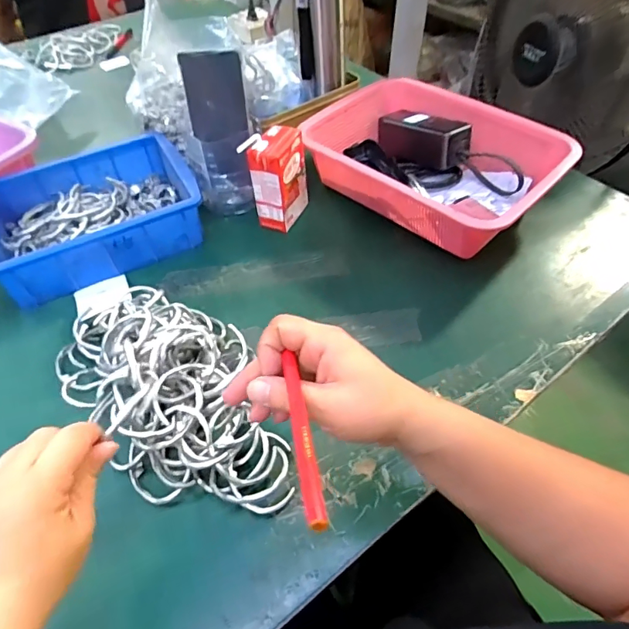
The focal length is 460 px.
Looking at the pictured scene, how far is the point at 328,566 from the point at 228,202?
1.507 ft

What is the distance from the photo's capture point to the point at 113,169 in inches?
24.18

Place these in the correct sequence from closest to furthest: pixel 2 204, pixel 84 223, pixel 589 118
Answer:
pixel 84 223 < pixel 2 204 < pixel 589 118

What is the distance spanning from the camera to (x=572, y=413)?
1133 millimetres

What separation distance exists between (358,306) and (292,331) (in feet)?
0.708

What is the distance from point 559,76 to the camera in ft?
2.261

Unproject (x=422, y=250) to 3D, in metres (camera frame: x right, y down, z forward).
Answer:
(0.130, -0.077, 0.550)

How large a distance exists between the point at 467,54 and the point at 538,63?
1239 mm

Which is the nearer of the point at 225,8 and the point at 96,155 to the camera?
the point at 96,155

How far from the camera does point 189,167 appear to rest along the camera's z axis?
560mm

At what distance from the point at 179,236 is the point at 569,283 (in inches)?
17.65

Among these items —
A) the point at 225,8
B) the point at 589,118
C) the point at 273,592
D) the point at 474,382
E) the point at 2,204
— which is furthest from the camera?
the point at 225,8

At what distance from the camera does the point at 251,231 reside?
59.4 centimetres

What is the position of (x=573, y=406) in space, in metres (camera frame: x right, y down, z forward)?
(0.639, 0.228, 1.127)

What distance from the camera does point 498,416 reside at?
1.377ft

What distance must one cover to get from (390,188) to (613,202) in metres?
0.306

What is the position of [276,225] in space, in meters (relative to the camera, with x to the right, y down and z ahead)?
(-0.048, -0.113, 0.579)

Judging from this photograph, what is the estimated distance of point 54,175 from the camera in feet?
1.891

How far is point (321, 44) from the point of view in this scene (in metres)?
0.665

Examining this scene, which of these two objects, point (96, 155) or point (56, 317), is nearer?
point (56, 317)

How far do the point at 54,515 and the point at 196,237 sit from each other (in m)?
0.370

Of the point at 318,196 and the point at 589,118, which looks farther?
the point at 589,118

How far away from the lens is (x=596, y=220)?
0.566m
